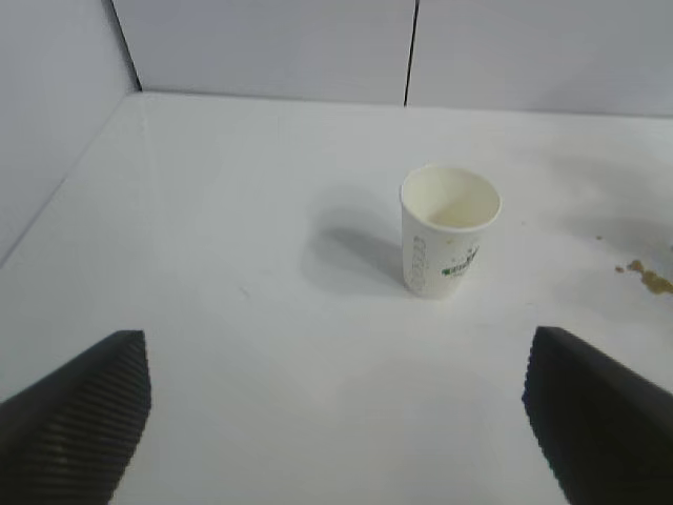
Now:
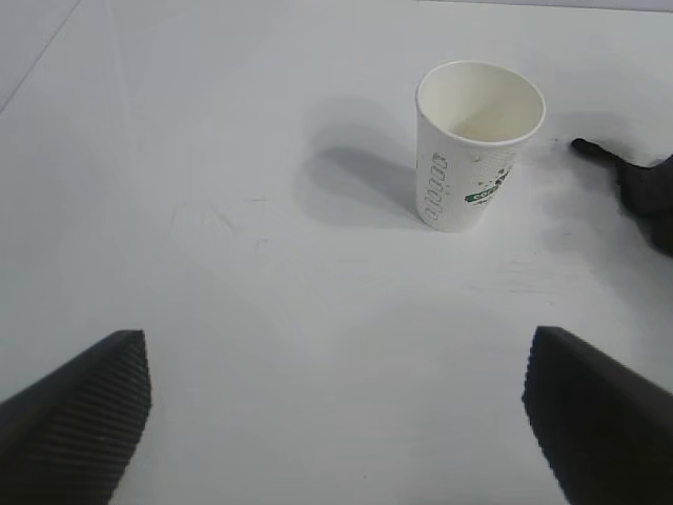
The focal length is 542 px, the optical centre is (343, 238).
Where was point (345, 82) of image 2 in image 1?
[343, 173]
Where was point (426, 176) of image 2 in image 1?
[410, 254]
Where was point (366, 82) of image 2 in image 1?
[361, 173]
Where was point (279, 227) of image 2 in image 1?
[287, 296]
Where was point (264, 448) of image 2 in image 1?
[274, 482]
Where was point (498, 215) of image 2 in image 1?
[473, 286]
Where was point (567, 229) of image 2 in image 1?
[530, 299]
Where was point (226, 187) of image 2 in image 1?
[242, 262]
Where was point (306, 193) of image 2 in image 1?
[310, 266]
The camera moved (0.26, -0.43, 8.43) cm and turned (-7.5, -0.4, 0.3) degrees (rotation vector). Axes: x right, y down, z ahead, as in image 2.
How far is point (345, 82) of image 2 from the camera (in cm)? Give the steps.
Same point in image 1: (343, 173)
Lens distortion: small
Corrected for the turn = (343, 173) rotated by (7.5, 0.4, -0.3) degrees = (346, 99)
Shift in y = 99 - 82 = 17 px
Pixels from centre = 99 - 238 = -139 px
Depth = (focal length * move down - pixels from centre * move ahead) / shift = (542 * (-0.43) - (-139) * 8.43) / 17 = (-233.06 - (-1171.77)) / 17 = 938.71 / 17 = 55.2 cm
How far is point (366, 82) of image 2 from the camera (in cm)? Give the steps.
Same point in image 1: (361, 173)
Lens distortion: small
Corrected for the turn = (361, 173) rotated by (7.5, 0.4, -0.3) degrees = (365, 99)
Shift in y = 99 - 82 = 17 px
Pixels from centre = 99 - 238 = -139 px
Depth = (focal length * move down - pixels from centre * move ahead) / shift = (542 * (-0.43) - (-139) * 8.43) / 17 = (-233.06 - (-1171.77)) / 17 = 938.71 / 17 = 55.2 cm
